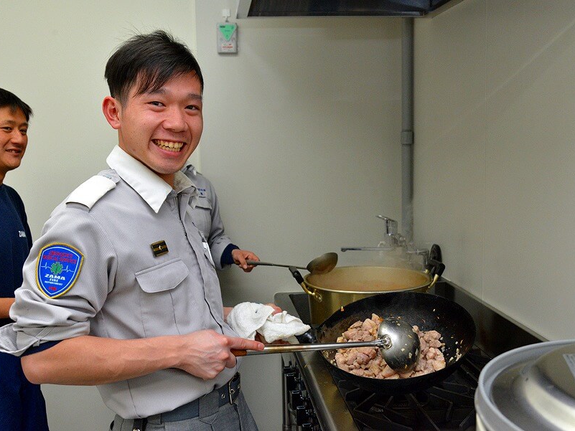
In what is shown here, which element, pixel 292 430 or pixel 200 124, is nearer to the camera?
pixel 200 124

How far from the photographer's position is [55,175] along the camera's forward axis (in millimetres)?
2236

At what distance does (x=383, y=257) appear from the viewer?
2023 mm

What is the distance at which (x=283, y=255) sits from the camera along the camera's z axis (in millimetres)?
2307

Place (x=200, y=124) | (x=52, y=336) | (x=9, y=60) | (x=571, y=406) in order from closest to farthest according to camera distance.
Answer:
1. (x=571, y=406)
2. (x=52, y=336)
3. (x=200, y=124)
4. (x=9, y=60)

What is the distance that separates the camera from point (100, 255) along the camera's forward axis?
0.90 metres

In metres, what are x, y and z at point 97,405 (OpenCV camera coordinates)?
(-0.82, 0.82, 2.31)

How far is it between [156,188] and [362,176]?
1.40 metres

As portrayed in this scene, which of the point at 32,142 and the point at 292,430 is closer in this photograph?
the point at 292,430

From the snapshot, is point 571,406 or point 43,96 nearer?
point 571,406

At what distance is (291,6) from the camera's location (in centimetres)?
171

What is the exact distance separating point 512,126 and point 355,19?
1085mm

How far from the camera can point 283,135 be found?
2.26 m

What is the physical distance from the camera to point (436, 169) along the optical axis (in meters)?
1.95

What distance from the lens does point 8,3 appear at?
2.14m

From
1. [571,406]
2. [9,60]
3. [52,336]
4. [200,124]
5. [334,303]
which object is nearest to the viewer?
[571,406]

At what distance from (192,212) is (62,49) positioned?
0.87 m

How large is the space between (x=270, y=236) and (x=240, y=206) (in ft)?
0.60

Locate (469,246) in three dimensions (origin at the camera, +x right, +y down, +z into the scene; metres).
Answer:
(0.56, 0.10, 1.67)

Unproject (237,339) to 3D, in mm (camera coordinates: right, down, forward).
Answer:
(-94, 232, 1002)

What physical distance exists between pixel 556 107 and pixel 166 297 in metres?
0.92

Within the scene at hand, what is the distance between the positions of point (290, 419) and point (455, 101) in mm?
1155

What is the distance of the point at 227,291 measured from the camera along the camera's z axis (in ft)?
7.57
